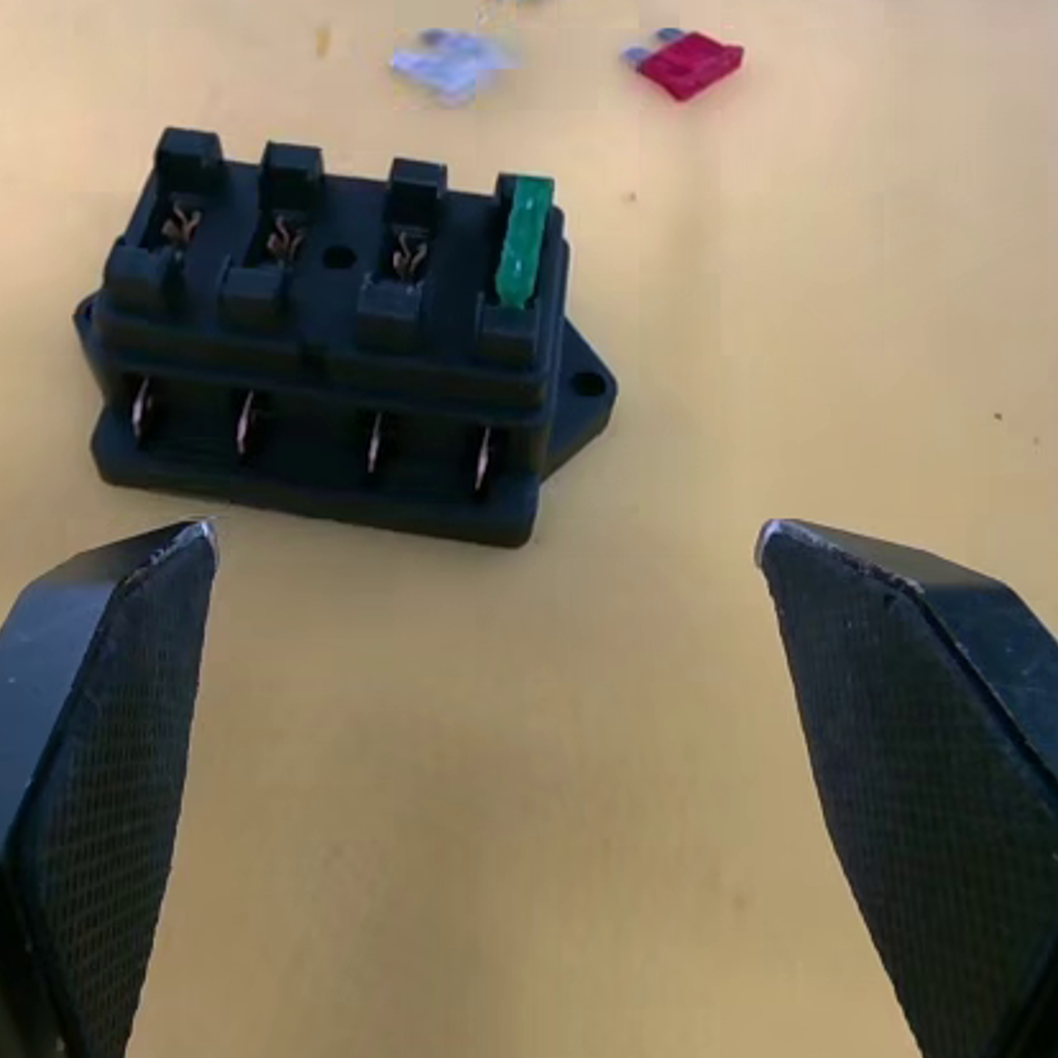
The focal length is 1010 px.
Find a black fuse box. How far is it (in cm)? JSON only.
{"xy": [318, 343], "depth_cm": 13.3}
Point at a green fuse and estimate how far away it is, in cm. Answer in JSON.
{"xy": [532, 195], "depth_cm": 13.8}
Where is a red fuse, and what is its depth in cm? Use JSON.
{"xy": [691, 62], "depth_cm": 20.8}
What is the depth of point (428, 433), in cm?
14.1
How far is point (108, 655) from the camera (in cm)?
6.8
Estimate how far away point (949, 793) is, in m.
0.067
